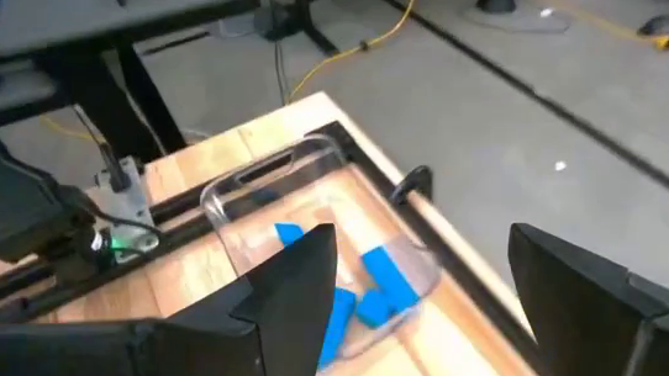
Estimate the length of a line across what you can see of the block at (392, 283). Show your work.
Actual span ≈ 8.6 cm
Edge pixels: (369, 250), (409, 308)
Span in pixels = √((409 - 369)² + (308 - 250)²) = 70 px
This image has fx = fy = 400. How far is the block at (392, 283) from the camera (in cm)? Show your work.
Depth = focal length × actual span / span in pixels = 400 × 8.6 / 70 = 49.1 cm
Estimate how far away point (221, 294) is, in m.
0.067
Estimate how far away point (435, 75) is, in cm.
230.8
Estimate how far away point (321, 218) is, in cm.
55.9
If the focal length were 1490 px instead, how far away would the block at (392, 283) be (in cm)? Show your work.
Depth = focal length × actual span / span in pixels = 1490 × 8.6 / 70 = 183.1 cm
